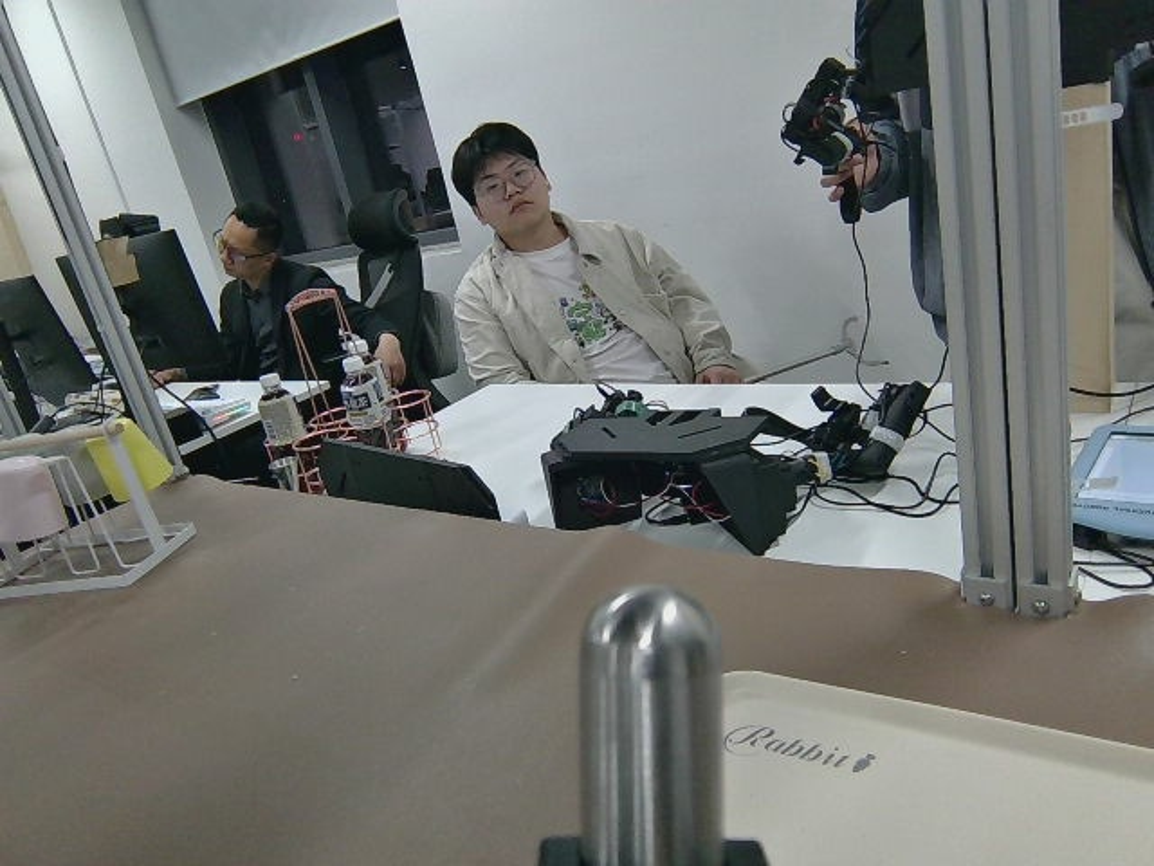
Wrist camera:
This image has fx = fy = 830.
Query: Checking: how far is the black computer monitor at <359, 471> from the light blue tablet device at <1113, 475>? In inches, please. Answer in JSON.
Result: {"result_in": 34.6}
